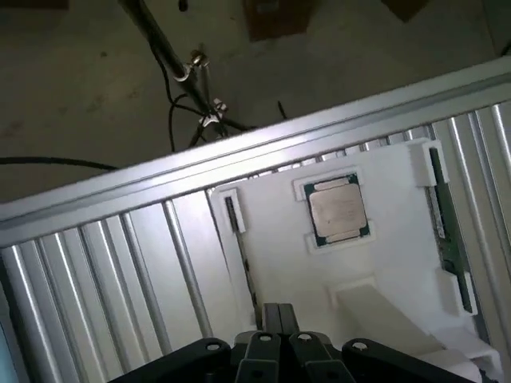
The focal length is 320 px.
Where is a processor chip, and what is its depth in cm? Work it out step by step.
Pixel: (336, 203)
Edge pixels: (330, 179), (343, 240)
Span in the image = √((343 − 330)² + (240 − 179)²) = 62 px
True span ≈ 5.1 cm
Distance = focal length × true span / span in the image = 320 × 5.1 / 62 = 26.3 cm
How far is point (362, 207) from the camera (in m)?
0.255
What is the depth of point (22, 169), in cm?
110.3
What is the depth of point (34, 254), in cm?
27.6
